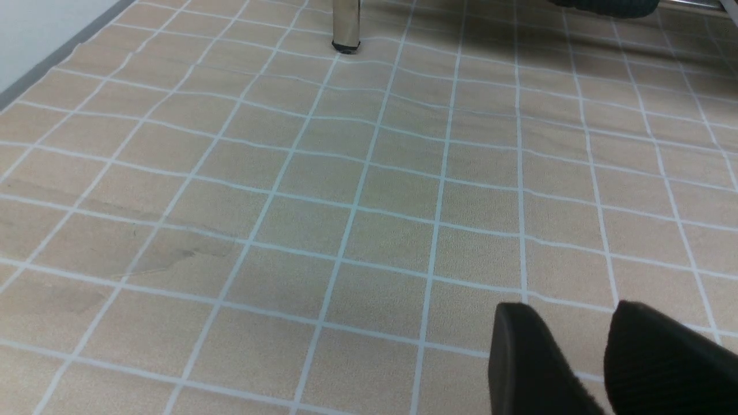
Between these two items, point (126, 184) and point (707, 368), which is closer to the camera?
point (707, 368)

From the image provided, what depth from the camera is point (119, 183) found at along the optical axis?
290 mm

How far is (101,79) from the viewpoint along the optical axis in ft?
1.19

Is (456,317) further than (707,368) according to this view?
Yes

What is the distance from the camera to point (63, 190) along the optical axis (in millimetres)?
281

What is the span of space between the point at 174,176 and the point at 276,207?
63 millimetres

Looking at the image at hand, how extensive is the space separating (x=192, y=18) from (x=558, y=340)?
15.04 inches

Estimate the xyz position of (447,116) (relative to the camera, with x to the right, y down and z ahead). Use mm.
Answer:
(54, -70, 373)

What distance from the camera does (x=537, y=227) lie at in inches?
11.75

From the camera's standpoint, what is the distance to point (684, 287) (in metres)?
0.28

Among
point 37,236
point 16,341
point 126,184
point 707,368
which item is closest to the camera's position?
point 707,368

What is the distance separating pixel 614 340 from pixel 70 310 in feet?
0.72

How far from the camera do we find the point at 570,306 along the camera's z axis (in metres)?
0.26

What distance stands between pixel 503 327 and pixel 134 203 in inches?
9.27

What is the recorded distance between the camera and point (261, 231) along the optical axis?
275 millimetres

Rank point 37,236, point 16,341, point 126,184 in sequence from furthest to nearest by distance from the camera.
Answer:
point 126,184 → point 37,236 → point 16,341

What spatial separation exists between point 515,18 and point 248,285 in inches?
15.70

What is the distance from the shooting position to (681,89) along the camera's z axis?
440 mm

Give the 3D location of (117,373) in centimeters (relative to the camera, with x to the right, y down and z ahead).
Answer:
(-10.3, 6.4, 21.1)

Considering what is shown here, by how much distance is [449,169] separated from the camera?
1.079 ft

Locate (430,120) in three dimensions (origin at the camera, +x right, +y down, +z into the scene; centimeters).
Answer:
(4.2, -6.6, 36.8)

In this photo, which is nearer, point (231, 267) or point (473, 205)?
point (231, 267)

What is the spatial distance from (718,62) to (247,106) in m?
0.43
